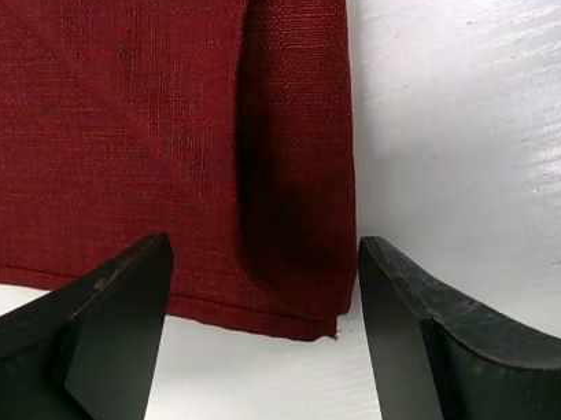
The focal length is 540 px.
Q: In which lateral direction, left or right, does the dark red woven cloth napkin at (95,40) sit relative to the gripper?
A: Left.
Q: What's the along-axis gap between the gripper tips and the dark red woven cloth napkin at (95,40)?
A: 3.0 in.
